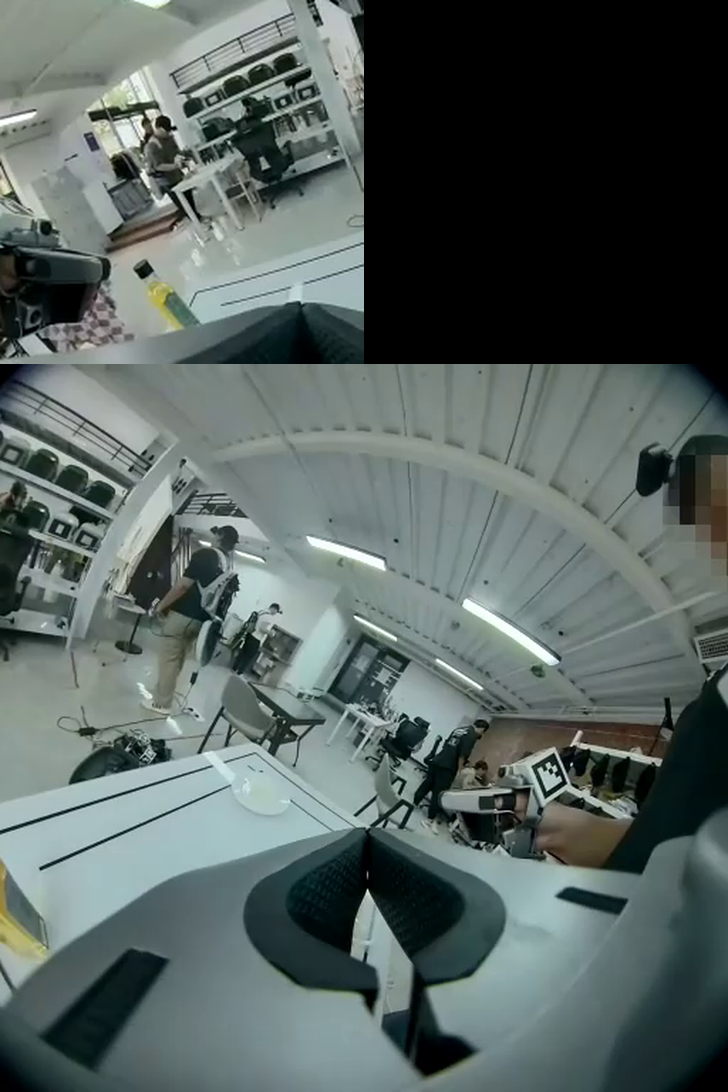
**Question:** Checking: how far is the surface at [354, 154] from the surface at [240, 69]?
**Answer:** 7 ft.

**Question:** What depth would a depth sensor at the camera report for the surface at [103, 320]?
**Answer:** 7 ft.

**Question:** Compare the depth of the surface at [121, 207] and the surface at [240, 69]. Which is farther?
**Answer:** The surface at [121, 207].

**Question:** Say which is more distant from the camera: the surface at [202, 108] or the surface at [91, 79].
**Answer:** The surface at [91, 79].

**Question:** Depth estimate for the surface at [132, 226], please.
**Answer:** 19 ft.

**Question:** Give the 3D distance separating the surface at [132, 226] and the surface at [103, 320].
**Answer:** 12 ft.

